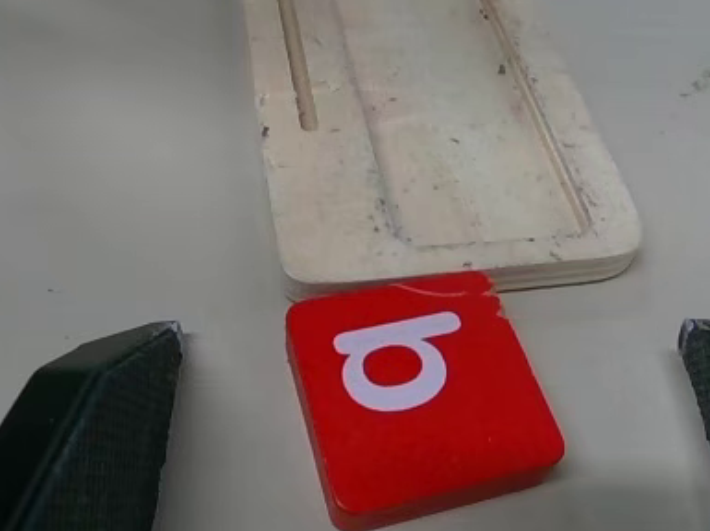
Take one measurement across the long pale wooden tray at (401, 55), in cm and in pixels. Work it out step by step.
Real size ≈ 5.7 cm
Endpoints: (254, 75), (541, 37)
Size in pixels = √((541 - 254)² + (75 - 37)²) = 290 px
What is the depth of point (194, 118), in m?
0.13
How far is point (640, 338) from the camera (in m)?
0.11
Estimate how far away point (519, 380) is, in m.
0.10
